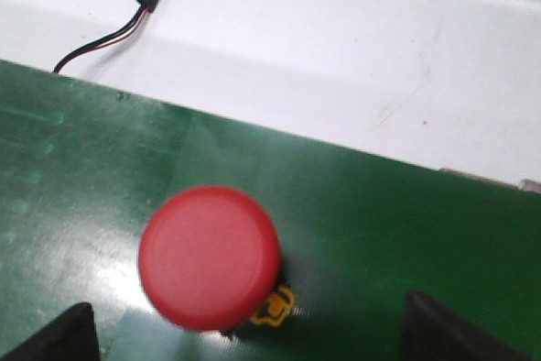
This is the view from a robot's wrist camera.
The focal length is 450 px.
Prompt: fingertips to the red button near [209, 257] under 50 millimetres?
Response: yes

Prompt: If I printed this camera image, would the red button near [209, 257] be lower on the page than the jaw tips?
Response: no

